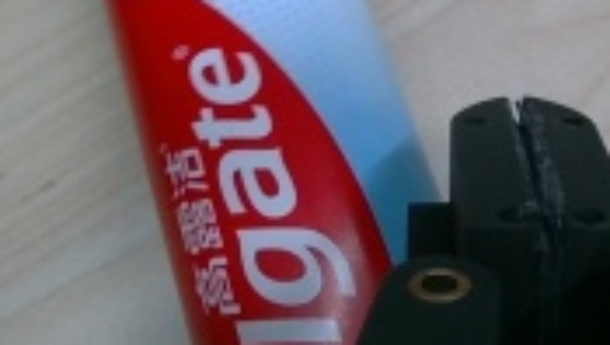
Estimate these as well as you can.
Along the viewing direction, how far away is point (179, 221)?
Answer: 12.5 cm
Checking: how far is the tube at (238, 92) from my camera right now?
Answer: 12.7 cm
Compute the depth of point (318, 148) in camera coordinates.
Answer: 12.4 cm
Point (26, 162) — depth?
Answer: 14.9 cm
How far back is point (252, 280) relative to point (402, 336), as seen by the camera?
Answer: 4.1 cm
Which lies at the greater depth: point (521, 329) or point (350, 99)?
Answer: Point (350, 99)
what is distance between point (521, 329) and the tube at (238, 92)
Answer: 6.6 cm
